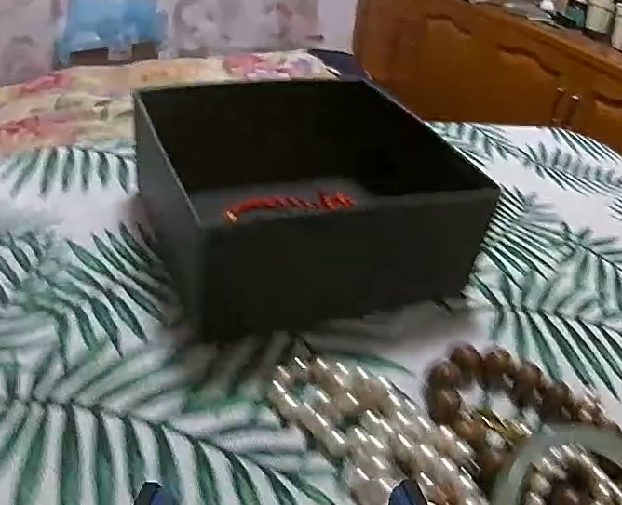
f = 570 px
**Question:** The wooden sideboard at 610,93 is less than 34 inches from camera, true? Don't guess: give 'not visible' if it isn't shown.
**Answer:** no

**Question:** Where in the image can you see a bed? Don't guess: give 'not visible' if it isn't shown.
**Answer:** 23,112

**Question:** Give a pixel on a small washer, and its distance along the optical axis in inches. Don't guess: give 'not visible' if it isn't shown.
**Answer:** not visible

